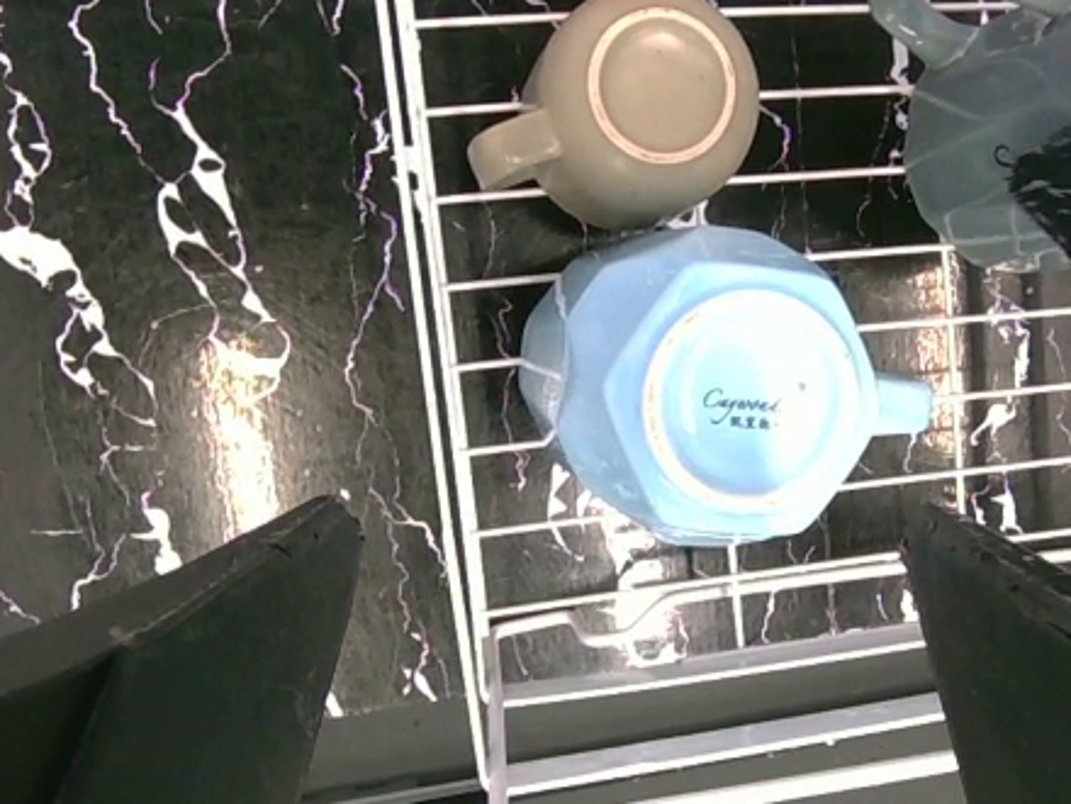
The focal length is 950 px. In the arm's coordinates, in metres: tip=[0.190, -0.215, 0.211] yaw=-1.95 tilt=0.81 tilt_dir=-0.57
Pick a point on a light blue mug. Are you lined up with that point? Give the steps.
Light blue mug: pixel (702, 383)
Spot straight below the gripper: (583, 470)
Gap right in the image ~ 0.023 m
Gap up in the image ~ 0.021 m
Image right, in the arm's axes = (cos(yaw), sin(yaw)) = (cos(-1.95), sin(-1.95)) = (-0.370, -0.929)
Image up, in the arm's axes = (-sin(yaw), cos(yaw)) = (0.929, -0.370)
Move = gap right * image right + gap up * image up = 0.023 * (-0.370, -0.929) + 0.021 * (0.929, -0.370) = (0.011, -0.029) m
Goal = tip + move = (0.190, -0.215) + (0.011, -0.029) = (0.201, -0.244) m
Length of the move = sqrt(0.011**2 + (-0.029)**2) = 0.031 m
Lined up (within 0.02 m)? 0.031 >= 0.02, so no
